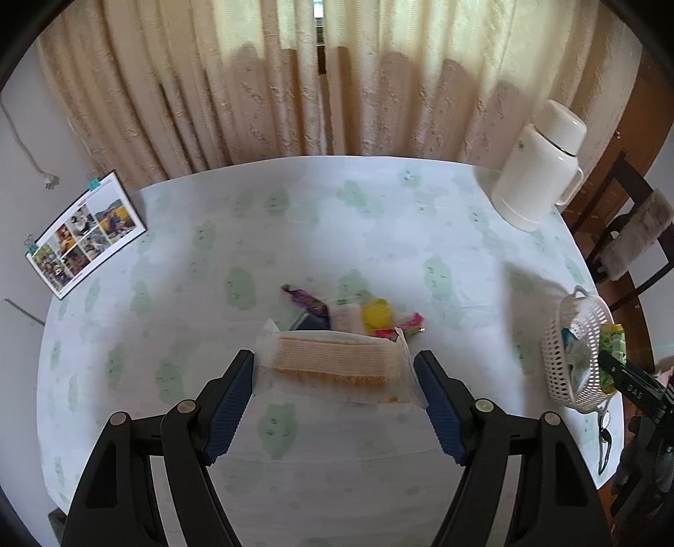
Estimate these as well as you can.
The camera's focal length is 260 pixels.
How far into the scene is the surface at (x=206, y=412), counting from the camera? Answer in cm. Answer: The depth is 7 cm.
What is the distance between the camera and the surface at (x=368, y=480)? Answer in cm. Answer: The surface at (x=368, y=480) sits about 23 cm away.
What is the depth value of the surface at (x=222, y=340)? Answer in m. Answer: 0.30 m or so.
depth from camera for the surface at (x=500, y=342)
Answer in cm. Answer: Maybe 30 cm.
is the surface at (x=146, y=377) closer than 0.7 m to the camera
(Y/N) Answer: Y.
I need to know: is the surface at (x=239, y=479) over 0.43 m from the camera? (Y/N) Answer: N.
